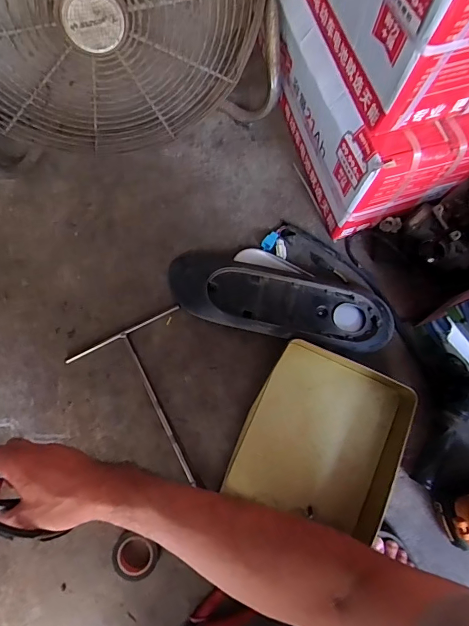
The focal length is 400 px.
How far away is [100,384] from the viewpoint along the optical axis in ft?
2.08

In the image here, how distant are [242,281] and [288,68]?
0.37 metres

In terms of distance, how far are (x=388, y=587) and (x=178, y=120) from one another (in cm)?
64.2

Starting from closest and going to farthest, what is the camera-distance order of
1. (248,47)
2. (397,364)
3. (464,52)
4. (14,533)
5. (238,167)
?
1. (14,533)
2. (464,52)
3. (248,47)
4. (397,364)
5. (238,167)

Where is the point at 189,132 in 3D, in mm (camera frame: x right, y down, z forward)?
(-84, -340, 753)

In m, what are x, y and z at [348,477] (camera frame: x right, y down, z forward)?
(0.178, 0.257, 0.626)

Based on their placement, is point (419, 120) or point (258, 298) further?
point (258, 298)

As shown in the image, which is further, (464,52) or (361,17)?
(361,17)

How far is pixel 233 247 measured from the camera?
27.29 inches

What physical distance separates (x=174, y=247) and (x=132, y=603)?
54.4cm

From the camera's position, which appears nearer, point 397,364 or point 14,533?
point 14,533

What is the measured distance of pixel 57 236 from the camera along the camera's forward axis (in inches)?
27.26

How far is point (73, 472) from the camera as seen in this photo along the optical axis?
37.8cm

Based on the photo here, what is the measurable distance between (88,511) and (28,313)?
15.67 inches

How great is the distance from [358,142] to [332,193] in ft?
0.38

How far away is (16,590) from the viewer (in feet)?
1.87

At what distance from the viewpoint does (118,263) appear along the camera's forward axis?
2.226ft

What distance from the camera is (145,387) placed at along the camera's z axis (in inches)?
24.83

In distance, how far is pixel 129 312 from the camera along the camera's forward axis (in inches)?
26.25

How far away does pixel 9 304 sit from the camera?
2.161 feet

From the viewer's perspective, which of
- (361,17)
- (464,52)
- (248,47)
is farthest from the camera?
(248,47)

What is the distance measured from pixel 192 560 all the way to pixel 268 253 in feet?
1.52

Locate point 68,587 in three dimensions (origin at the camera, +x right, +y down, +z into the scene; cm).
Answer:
(-23.8, 39.4, 57.5)
